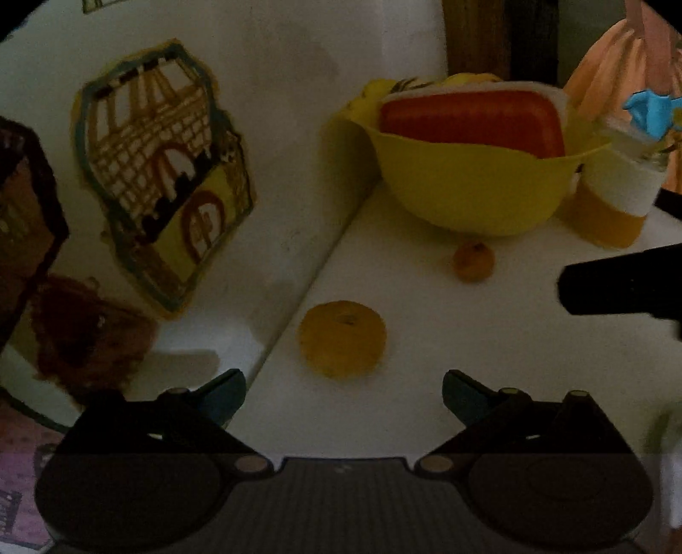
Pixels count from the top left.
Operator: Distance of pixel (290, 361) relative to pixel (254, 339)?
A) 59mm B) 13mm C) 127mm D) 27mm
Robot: D) 27mm
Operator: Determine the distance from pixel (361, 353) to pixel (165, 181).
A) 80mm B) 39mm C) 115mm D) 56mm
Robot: C) 115mm
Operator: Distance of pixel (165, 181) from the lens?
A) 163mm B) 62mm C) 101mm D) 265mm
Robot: C) 101mm
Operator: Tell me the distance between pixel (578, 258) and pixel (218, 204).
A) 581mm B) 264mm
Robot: B) 264mm
